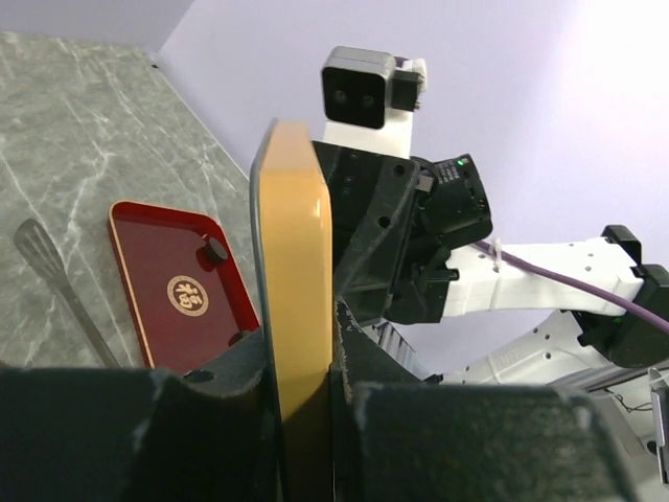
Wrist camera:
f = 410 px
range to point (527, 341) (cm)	51.1
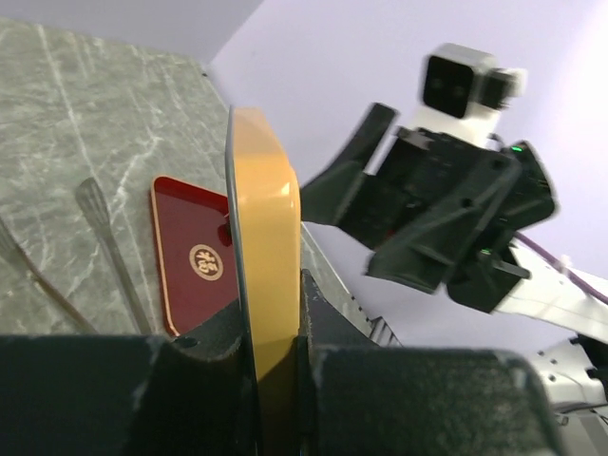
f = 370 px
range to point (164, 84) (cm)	67.1
